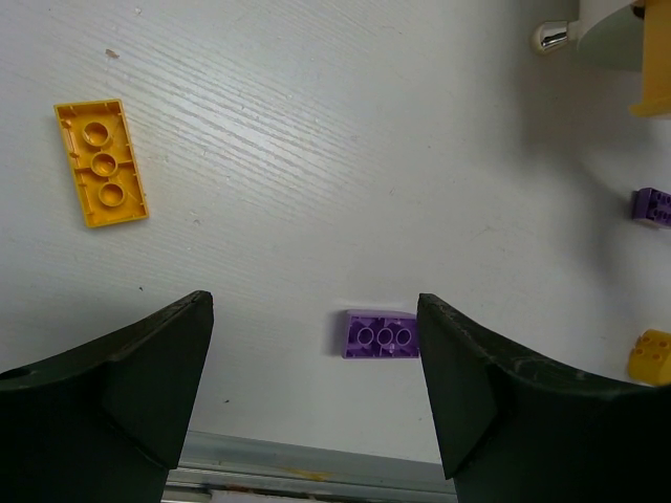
If someone said the orange lego at x=94, y=128 is to the right of the purple lego at x=379, y=334 in this photo, would they be right?

No

To slide the purple lego at x=379, y=334 away from the orange lego at x=94, y=128, which way do I push it, right or left, from the camera's view?

Right

